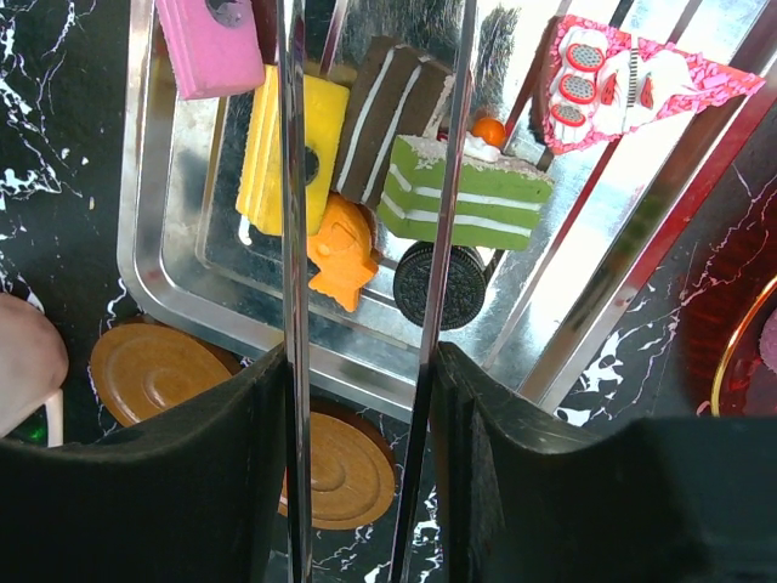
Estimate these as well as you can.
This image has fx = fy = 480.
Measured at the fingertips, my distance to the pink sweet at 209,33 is 0.132 metres.
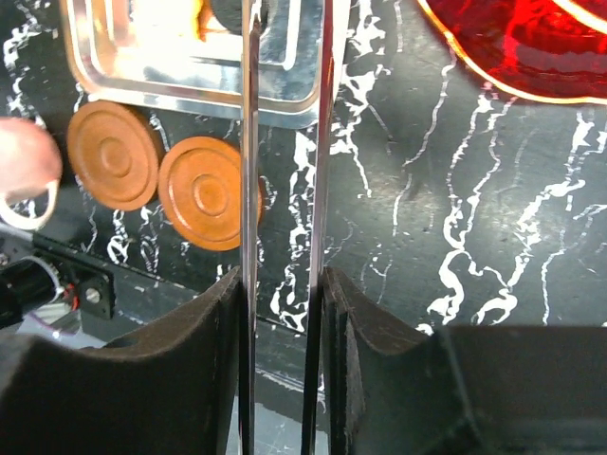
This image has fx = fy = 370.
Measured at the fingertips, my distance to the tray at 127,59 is 0.296 metres.
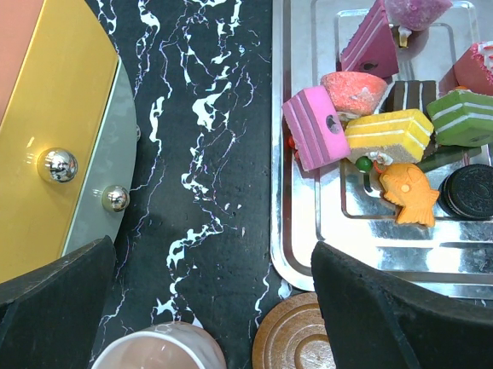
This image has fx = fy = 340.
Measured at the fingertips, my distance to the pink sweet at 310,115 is 0.180 metres.
